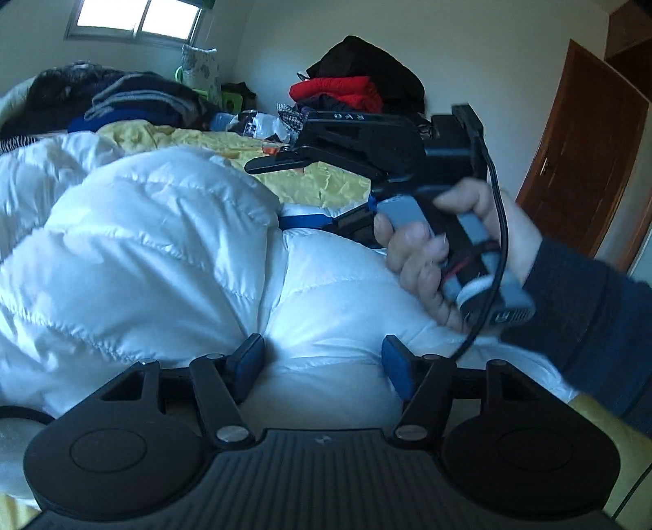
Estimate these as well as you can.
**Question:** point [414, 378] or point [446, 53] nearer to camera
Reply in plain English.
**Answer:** Point [414, 378] is closer to the camera.

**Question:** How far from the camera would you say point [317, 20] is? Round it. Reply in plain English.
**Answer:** The camera is 189 centimetres from point [317, 20].

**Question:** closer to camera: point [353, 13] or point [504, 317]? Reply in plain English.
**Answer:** It looks like point [504, 317] is nearer.

